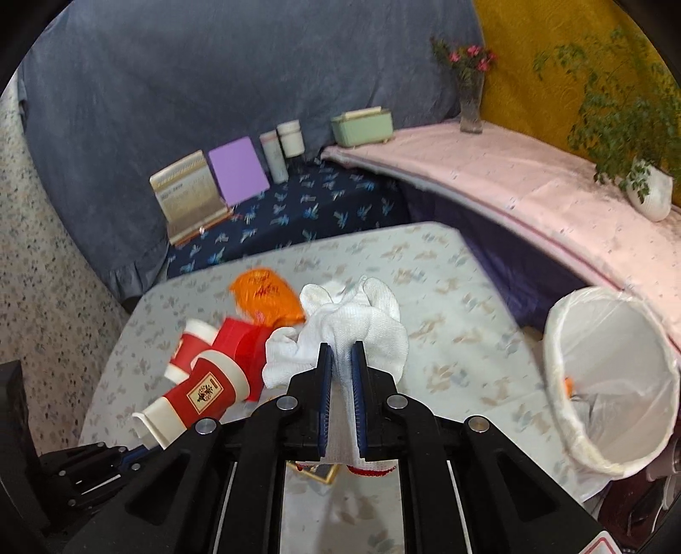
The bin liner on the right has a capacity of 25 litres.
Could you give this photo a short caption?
Gripper over a cluttered table
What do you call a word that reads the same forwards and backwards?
It's called a palindrome.
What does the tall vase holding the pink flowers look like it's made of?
It looks like it's made of clear glass.
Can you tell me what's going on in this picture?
A black gripper is over a patterned table with a white glove, red and white paper cups and an orange plastic bag, with a lined bin and a pink-covered surface with plants nearby.
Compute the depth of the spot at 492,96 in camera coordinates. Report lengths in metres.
Somewhere near 0.761 meters.
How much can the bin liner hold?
25 litres
